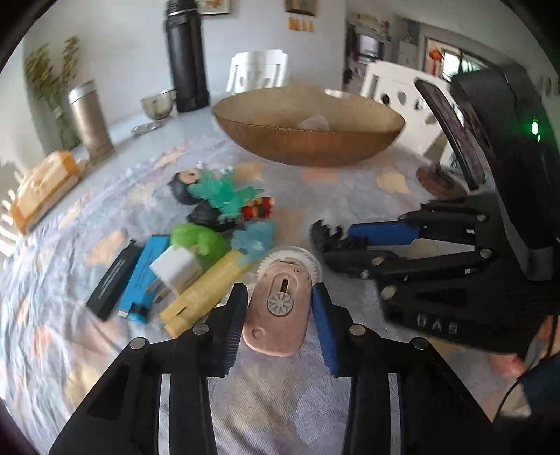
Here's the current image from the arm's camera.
**farther from camera: the blue box near x=140, y=277 than the pink oval gadget near x=277, y=326? Yes or no?**
yes

**farther from camera: pixel x=254, y=202 than the tall black flask near x=186, y=60? Yes or no?**
no

**farther from camera: the white charger near x=175, y=270 than the large amber ribbed bowl near x=308, y=140? Yes or no?**
no

**farther from camera: the black bar near x=114, y=280 than the small metal bowl near x=158, y=103? Yes or no?**
no

**farther from camera: the yellow tube near x=207, y=291 than pixel x=342, y=77? Yes or no?**
no

**farther from camera: pixel x=113, y=267 than pixel x=451, y=272? Yes or no?**
yes

